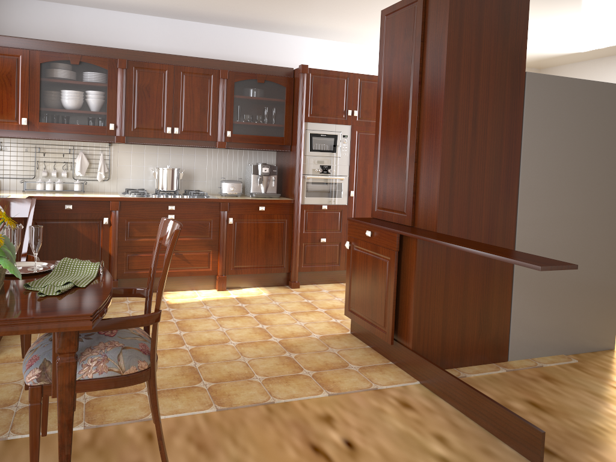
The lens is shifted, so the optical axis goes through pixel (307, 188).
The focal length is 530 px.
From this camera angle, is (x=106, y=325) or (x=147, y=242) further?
(x=147, y=242)

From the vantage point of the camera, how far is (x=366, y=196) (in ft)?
17.0

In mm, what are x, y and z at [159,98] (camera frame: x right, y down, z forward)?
(-1260, -761, 4520)

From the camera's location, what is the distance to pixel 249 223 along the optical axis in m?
4.76

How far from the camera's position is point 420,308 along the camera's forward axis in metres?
2.97

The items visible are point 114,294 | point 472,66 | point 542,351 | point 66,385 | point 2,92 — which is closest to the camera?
point 66,385

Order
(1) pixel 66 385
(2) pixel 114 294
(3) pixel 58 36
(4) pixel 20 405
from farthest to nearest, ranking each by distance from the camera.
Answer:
(3) pixel 58 36, (4) pixel 20 405, (2) pixel 114 294, (1) pixel 66 385

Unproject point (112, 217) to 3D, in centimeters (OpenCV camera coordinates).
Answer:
(-158, 23, 430)

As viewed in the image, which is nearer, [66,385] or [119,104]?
[66,385]

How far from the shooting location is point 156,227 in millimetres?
4460

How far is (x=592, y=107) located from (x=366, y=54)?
2.80 metres

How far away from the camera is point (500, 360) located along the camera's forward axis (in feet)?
10.5

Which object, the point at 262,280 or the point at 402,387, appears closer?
the point at 402,387

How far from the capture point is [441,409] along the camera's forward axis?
257cm

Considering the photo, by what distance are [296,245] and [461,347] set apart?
6.79 ft

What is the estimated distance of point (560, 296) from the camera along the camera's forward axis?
3363 millimetres

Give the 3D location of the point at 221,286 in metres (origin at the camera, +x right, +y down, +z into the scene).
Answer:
(-0.76, 0.86, 4.65)

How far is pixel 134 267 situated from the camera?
14.5 feet

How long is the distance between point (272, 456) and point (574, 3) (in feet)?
12.5

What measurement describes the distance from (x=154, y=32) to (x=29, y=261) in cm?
351

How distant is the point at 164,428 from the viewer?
2282mm

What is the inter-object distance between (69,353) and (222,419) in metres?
1.21

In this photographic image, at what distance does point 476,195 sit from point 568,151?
0.75m
